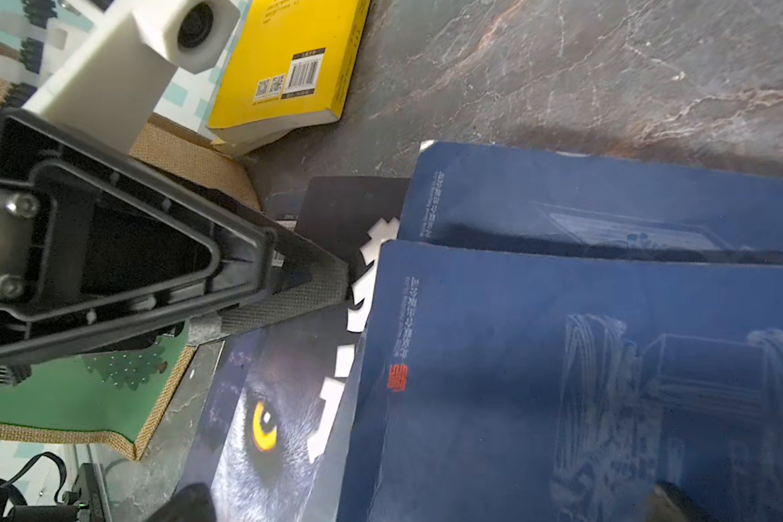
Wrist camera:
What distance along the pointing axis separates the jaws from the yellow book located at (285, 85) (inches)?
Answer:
Approximately 12.1 inches
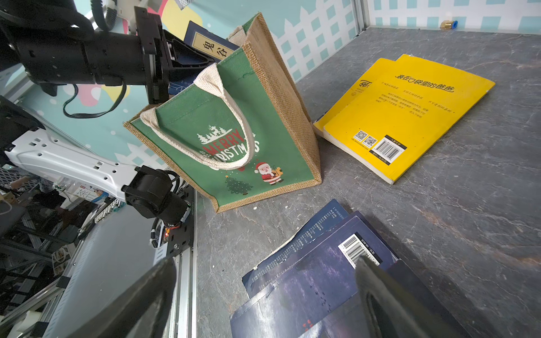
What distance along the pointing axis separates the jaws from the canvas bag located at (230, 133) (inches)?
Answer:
Approximately 8.9 inches
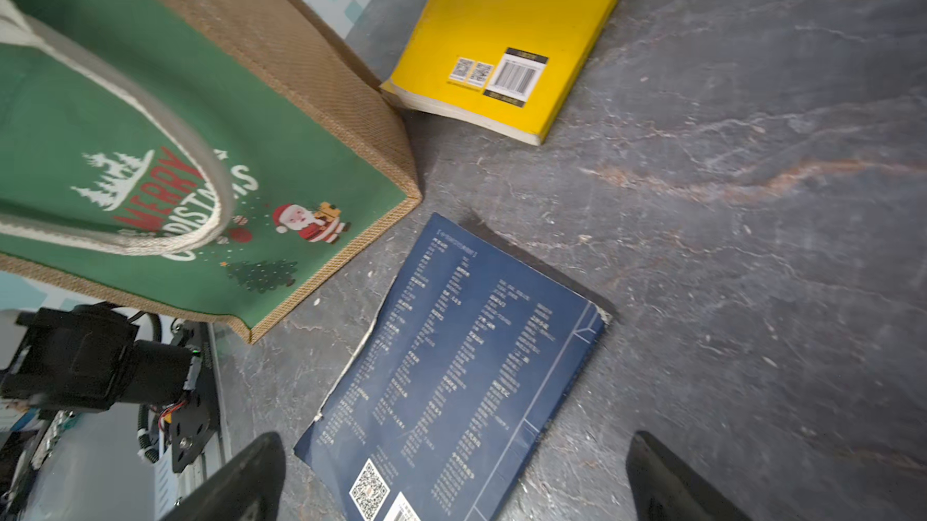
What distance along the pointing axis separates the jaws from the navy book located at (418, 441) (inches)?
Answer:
Approximately 3.1 inches
